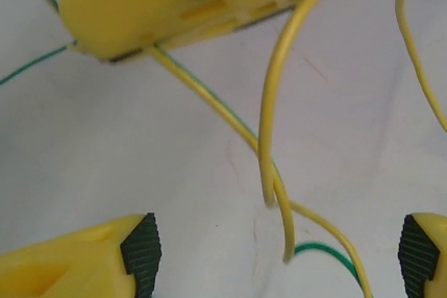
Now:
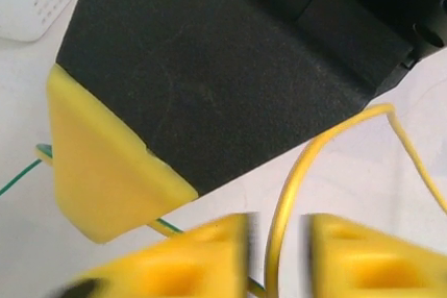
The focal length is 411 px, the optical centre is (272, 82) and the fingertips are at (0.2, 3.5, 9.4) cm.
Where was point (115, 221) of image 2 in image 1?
[119, 25]
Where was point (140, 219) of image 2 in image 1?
[144, 17]
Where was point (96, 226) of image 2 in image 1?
[100, 36]
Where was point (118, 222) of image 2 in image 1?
[122, 26]
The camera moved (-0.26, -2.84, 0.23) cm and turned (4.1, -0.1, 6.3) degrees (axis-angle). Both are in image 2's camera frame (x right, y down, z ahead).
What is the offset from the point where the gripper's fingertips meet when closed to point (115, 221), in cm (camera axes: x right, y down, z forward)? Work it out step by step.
In image 1: (119, 25)
Lens distortion: small
Corrected for the turn = (119, 25) rotated by (-4.1, 0.1, -6.3) degrees = (117, 72)
Shift in y = 72 - 221 = -149 px
Pixels from centre = 72 - 82 = -10 px
Depth = (focal length * move down - pixels from centre * move ahead) / shift = (411 * (-2.84) - (-10) * 0.23) / (-149) = (-1167.24 - (-2.3)) / (-149) = -1164.94 / (-149) = 7.8 cm
Right of the camera = (x - centre x) * depth / focal length = (115 - 272) * 7.8 / 411 = -3.0 cm
Down from the camera = (y - centre y) * depth / focal length = (221 - 82) * 7.8 / 411 = 2.6 cm
Offset = (right, down, depth) - fingertips = (-3.0, 2.6, 7.8) - (0.2, 3.5, 9.4) = (-3.2, -0.9, -1.6) cm
Between the fingers? maybe
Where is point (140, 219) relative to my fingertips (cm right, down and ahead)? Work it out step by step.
In image 1: (144, 17)
Lens distortion: small
Corrected for the turn = (144, 17) rotated by (-4.1, 0.1, -6.3) degrees = (141, 61)
Shift in y = 61 - 219 = -158 px
Pixels from centre = 61 - 82 = -21 px
Depth = (focal length * move down - pixels from centre * move ahead) / shift = (411 * (-2.84) - (-21) * 0.23) / (-158) = (-1167.24 - (-4.83)) / (-158) = -1162.41 / (-158) = 7.4 cm
Right of the camera = (x - centre x) * depth / focal length = (140 - 272) * 7.4 / 411 = -2.4 cm
Down from the camera = (y - centre y) * depth / focal length = (219 - 82) * 7.4 / 411 = 2.5 cm
Offset = (right, down, depth) - fingertips = (-2.4, 2.5, 7.4) - (0.2, 3.5, 9.4) = (-2.6, -1.0, -2.0) cm
Between the fingers? maybe
